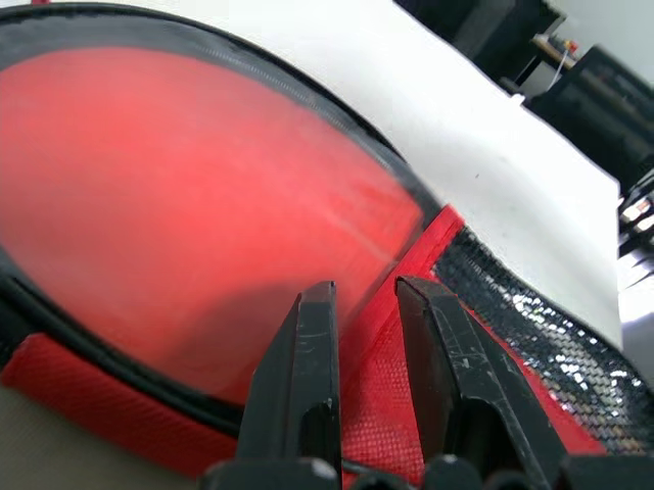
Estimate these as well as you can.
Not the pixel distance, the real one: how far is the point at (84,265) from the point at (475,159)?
33.3 cm
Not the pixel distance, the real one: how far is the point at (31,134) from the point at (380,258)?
11.9 cm
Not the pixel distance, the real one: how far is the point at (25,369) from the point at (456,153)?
33.3 cm
